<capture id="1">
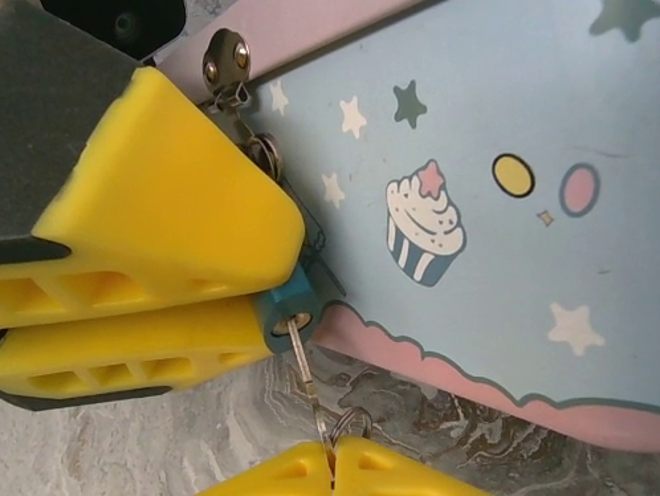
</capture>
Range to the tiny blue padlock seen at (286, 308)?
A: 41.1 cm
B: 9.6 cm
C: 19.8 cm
B
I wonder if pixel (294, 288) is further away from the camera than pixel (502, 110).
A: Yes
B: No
A
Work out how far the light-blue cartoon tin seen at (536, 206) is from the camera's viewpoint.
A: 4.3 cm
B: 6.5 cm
B
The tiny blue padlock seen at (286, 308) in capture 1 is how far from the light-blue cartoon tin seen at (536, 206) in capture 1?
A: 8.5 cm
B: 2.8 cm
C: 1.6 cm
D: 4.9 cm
D
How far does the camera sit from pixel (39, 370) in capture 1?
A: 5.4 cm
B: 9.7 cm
B
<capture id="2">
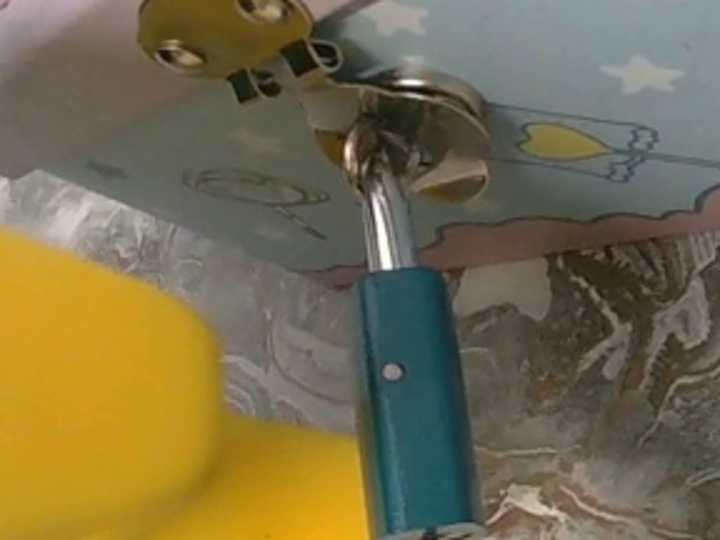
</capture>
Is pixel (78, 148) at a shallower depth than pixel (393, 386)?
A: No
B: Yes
A
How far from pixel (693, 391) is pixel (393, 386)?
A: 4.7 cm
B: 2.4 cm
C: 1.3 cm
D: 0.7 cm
A
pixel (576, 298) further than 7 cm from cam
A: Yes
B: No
A
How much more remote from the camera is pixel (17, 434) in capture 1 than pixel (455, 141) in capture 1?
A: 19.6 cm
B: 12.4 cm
A
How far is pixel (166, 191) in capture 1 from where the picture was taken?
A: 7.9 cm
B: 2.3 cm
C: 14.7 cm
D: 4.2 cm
A
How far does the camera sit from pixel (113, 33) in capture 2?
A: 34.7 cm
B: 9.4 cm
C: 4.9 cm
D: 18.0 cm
B
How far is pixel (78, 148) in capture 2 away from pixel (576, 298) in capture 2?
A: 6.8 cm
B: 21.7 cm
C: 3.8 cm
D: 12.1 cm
A
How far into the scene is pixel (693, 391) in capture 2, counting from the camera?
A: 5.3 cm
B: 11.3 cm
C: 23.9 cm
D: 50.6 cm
B
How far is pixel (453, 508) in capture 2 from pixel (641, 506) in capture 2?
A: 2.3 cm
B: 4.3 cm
B
